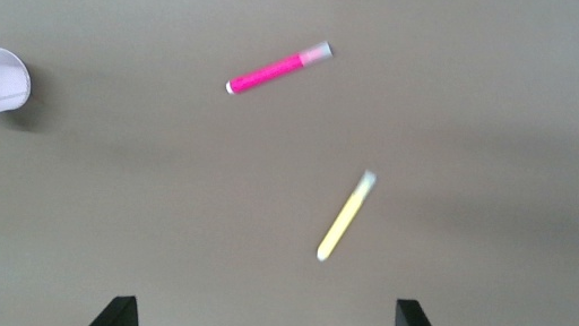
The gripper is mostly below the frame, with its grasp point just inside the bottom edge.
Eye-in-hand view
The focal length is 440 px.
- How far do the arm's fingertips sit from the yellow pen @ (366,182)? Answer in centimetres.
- The fingertips are 39.7cm from the yellow pen @ (366,182).
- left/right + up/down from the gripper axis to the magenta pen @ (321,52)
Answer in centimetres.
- Aligning the claw with the magenta pen @ (321,52) in the end effector's frame takes 3.9cm right and 13.4cm up.
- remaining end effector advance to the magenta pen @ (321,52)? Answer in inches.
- About 14.4in along the axis.
